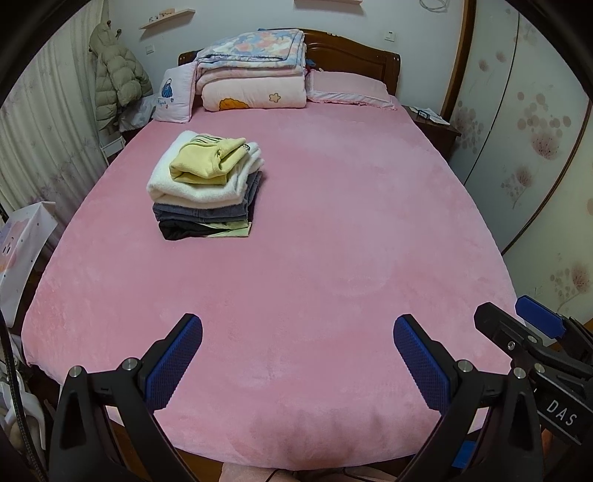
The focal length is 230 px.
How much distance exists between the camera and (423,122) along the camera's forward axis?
1.27 m

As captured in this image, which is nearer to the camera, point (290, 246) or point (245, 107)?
point (290, 246)

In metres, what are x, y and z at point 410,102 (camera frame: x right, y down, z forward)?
(0.975, -1.267, 1.473)

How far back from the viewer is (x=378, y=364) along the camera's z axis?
1.224ft

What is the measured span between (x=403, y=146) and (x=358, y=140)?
0.756 feet

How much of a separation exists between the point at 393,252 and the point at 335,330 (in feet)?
0.84

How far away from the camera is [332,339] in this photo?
41.0 cm

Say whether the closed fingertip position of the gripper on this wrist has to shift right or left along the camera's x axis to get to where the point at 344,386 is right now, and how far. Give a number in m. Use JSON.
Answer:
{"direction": "right", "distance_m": 0.086}

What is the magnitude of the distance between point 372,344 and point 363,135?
2.992 feet

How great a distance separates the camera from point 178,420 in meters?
0.29

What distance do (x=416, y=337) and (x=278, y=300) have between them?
388 millimetres

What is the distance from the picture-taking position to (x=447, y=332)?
1.327 ft

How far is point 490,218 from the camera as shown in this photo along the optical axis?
112.7 cm

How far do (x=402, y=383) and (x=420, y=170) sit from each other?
786 millimetres

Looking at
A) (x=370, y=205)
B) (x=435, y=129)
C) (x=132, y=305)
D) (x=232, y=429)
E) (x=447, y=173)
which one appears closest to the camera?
(x=232, y=429)

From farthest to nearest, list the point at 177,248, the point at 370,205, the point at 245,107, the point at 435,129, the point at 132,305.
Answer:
the point at 435,129 → the point at 245,107 → the point at 370,205 → the point at 177,248 → the point at 132,305

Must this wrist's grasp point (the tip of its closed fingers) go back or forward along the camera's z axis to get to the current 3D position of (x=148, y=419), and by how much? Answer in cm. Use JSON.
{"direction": "back", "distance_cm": 8.5}

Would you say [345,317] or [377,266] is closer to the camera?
[345,317]

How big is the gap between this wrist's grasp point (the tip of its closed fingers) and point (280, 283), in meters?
0.36

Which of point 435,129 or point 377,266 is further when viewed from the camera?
point 435,129

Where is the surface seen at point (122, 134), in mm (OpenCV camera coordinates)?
(-1449, -973, 1305)

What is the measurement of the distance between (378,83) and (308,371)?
5.821ft

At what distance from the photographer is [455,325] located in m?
0.41

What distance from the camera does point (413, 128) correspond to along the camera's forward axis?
106.7 cm

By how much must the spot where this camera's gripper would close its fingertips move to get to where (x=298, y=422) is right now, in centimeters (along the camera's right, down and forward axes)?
(0.4, 25.8, 17.9)

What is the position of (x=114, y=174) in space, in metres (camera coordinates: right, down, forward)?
(-0.840, -0.352, 0.763)

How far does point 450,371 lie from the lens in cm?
6.3
